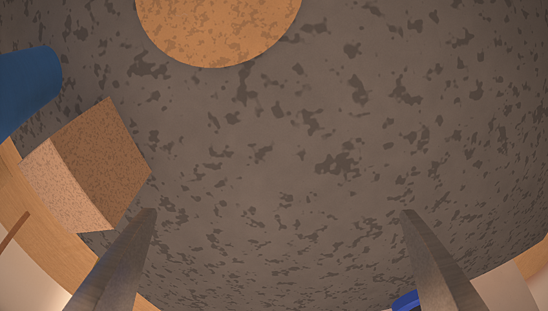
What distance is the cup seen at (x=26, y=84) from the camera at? approximately 92 millimeters
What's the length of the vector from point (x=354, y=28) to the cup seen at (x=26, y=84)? approximately 205 millimeters
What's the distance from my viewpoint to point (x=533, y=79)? approximately 111 millimeters
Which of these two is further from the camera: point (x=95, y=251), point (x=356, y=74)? point (x=95, y=251)
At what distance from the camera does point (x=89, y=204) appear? approximately 108 millimeters
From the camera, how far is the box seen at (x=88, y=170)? approximately 111 millimeters
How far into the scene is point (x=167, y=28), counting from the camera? approximately 113 millimeters
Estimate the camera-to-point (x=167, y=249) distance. approximately 227 millimeters
